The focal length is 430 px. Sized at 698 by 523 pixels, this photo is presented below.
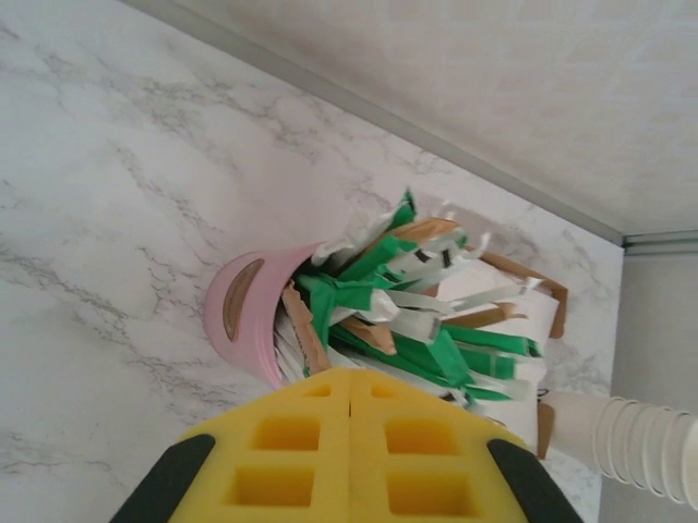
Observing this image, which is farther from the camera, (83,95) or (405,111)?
(405,111)

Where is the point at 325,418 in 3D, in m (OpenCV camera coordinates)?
(-0.004, 0.026, 0.069)

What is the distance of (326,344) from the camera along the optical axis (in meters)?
0.182

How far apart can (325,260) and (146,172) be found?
0.691 feet

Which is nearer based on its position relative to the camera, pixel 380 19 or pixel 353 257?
pixel 353 257

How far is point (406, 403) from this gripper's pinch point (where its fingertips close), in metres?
0.023

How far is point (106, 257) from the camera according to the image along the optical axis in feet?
1.046

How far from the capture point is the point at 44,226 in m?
0.299

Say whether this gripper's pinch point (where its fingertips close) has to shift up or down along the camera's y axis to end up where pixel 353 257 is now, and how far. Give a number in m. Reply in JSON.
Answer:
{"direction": "up", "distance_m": 0.031}

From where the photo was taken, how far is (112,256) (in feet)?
1.053

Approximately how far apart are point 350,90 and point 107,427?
372 mm

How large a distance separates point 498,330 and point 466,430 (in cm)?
44.5

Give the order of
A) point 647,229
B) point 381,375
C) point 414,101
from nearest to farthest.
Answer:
point 381,375 → point 414,101 → point 647,229

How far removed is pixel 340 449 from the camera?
61mm

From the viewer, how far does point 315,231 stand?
1.348ft

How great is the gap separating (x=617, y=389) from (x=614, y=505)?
180 millimetres

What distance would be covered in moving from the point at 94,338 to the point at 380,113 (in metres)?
0.343

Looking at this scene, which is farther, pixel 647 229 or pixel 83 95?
pixel 647 229

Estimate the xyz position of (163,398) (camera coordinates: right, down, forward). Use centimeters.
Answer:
(-14.6, 10.9, 33.6)

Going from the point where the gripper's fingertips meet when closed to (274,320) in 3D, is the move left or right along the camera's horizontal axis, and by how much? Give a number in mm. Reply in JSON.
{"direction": "left", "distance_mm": 39}

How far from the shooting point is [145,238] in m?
0.333

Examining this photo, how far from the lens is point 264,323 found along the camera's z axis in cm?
22.7

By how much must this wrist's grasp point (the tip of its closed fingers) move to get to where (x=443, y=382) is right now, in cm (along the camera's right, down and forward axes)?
(4.3, 2.6, 9.9)

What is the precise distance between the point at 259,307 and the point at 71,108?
0.218m

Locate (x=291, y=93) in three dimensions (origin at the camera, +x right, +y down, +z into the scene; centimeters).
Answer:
(-5.3, -15.9, 40.3)

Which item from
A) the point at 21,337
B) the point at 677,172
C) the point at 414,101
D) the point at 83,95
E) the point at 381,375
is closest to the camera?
the point at 381,375

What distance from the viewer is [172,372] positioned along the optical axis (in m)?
0.340
